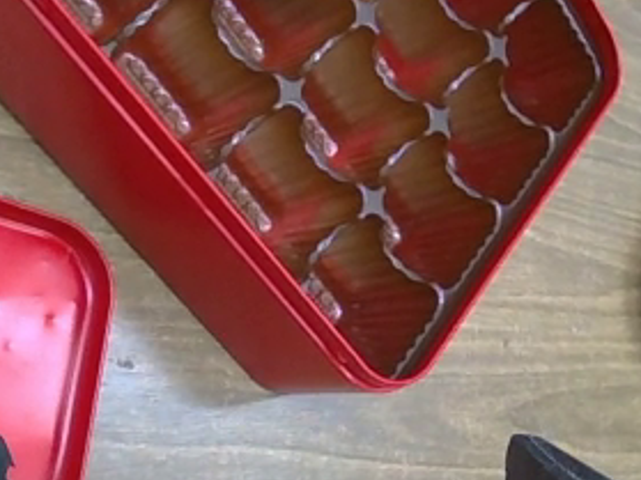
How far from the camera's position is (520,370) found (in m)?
0.388

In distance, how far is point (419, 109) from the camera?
1.038 ft

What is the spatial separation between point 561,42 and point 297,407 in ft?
0.579

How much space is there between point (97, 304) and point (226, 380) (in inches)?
2.10

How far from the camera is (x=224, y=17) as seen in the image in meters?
0.286

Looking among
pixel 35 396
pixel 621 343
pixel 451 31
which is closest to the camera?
pixel 35 396

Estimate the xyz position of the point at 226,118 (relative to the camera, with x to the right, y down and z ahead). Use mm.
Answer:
(-31, -39, 295)

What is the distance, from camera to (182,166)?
24.6 cm

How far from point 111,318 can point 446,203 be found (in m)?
0.130

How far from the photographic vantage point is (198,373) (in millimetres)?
299

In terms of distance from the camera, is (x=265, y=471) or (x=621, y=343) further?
(x=621, y=343)

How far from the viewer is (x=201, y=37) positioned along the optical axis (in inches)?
11.18

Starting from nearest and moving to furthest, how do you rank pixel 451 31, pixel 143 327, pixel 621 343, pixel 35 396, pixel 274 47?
pixel 35 396
pixel 143 327
pixel 274 47
pixel 451 31
pixel 621 343

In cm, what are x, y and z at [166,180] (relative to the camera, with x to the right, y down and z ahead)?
(-4.3, -1.6, 25.2)

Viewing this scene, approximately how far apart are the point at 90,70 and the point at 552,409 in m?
0.256

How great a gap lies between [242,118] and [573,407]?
0.213 m

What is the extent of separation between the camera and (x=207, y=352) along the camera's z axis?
0.302 m

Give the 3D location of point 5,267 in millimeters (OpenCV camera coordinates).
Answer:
(-94, 8, 266)

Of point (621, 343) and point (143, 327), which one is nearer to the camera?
point (143, 327)

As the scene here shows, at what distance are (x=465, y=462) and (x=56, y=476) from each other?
17.1 cm

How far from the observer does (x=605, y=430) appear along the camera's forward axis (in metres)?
0.415

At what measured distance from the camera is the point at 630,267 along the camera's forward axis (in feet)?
1.457
